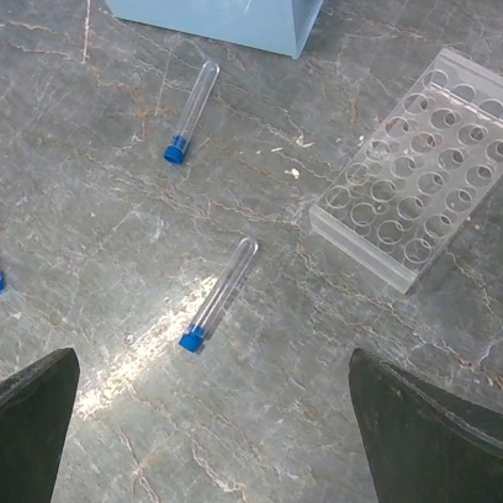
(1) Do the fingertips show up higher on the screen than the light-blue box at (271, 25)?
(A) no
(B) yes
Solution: A
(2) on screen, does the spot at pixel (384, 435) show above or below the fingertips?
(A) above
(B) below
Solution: B
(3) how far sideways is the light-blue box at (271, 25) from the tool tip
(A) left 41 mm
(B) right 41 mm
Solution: B
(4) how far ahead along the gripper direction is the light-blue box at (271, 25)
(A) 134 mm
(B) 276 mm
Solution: B
